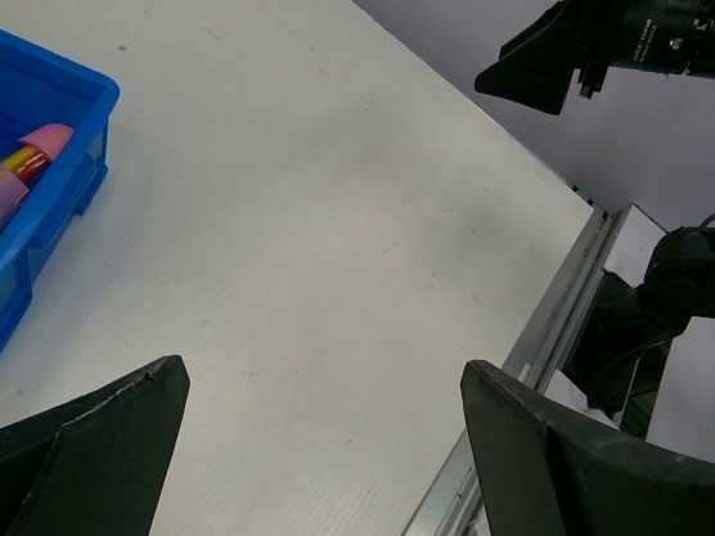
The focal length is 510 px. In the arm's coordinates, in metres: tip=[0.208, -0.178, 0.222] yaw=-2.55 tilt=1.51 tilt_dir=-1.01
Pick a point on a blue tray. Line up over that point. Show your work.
Blue tray: pixel (3, 86)
Spot straight below the gripper: (197, 521)
Gap right in the picture: about -0.189 m
Gap up in the picture: about 0.256 m
Picture right, in the arm's axes = (cos(yaw), sin(yaw)) = (cos(-2.55), sin(-2.55)) = (-0.830, -0.558)
Picture up, in the arm's axes = (-sin(yaw), cos(yaw)) = (0.558, -0.830)
Move = gap right * picture right + gap up * picture up = -0.189 * (-0.830, -0.558) + 0.256 * (0.558, -0.830) = (0.300, -0.107) m
Target = tip + move = (0.208, -0.178) + (0.300, -0.107) = (0.508, -0.285) m
Distance to move = sqrt(0.300^2 + (-0.107)^2) = 0.319 m
Lined up before the move (within 0.02 m)? 0.319 >= 0.02, so no
